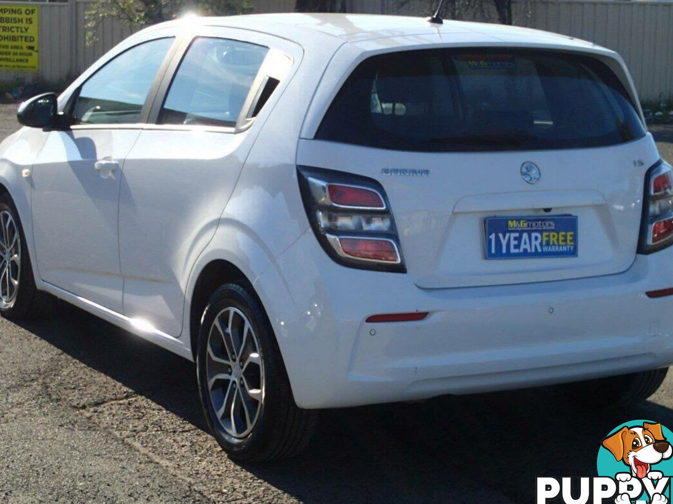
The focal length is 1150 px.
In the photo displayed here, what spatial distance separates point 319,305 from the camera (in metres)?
3.97

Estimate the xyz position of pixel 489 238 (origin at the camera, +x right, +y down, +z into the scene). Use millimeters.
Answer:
(549, -48, 4144)

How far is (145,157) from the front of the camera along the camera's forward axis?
5.06 m

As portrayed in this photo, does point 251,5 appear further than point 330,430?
Yes

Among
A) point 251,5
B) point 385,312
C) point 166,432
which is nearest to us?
point 385,312

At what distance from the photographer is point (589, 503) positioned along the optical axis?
162 inches

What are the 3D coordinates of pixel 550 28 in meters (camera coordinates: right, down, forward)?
(3.65, -3.82, 19.66)

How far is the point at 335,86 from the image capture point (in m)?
4.22

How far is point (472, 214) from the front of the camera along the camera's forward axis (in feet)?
13.5

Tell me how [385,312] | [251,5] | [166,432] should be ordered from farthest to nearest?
[251,5] → [166,432] → [385,312]

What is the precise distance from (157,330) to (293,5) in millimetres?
15300

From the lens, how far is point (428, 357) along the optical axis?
402cm

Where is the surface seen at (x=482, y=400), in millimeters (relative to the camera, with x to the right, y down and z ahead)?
(675, 685, 5318)

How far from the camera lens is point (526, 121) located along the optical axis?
14.2 ft

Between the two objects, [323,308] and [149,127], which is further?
[149,127]

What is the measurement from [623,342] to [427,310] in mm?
827

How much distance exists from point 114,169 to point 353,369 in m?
1.85

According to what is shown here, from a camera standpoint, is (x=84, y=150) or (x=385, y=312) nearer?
(x=385, y=312)

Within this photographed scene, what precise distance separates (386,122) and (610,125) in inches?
37.3

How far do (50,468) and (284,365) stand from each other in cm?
99

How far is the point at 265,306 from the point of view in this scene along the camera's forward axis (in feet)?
13.6

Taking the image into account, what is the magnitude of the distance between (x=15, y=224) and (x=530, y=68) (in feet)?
10.4

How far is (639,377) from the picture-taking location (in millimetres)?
4925
